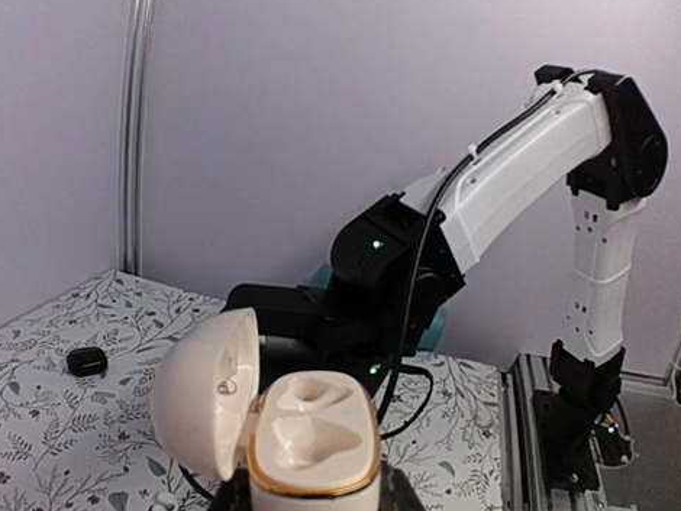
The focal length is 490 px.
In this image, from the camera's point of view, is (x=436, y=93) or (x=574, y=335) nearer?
(x=574, y=335)

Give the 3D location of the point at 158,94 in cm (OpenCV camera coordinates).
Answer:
(-31.9, -28.3, 79.9)

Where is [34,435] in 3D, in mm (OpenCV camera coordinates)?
(-327, 198, 439)

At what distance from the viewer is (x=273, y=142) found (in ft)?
2.544

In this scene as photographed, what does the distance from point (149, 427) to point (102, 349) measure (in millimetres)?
180

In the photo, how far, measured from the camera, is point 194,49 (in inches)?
29.87

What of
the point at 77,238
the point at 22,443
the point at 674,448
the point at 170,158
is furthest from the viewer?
the point at 170,158

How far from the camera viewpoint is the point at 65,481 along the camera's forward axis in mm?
395

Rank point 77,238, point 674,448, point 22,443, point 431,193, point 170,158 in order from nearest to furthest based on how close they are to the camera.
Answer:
point 431,193 < point 22,443 < point 674,448 < point 77,238 < point 170,158

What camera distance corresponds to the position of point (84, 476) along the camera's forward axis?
40.8 centimetres

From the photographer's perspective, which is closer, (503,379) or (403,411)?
(403,411)

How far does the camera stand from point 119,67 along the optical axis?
0.754m

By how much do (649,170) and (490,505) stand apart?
1.186 ft

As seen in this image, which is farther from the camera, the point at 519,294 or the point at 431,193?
the point at 519,294

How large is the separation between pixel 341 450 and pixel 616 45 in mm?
740

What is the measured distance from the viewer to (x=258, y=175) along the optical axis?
79.9 centimetres

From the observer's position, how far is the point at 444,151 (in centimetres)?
71.4

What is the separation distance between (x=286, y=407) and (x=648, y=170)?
1.340ft

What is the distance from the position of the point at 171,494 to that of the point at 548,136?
449 mm

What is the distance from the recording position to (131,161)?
832 millimetres

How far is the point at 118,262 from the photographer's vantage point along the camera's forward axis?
88.7 centimetres

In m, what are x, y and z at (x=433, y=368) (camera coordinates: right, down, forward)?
(0.139, 0.168, 0.713)

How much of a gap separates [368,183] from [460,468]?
17.24 inches
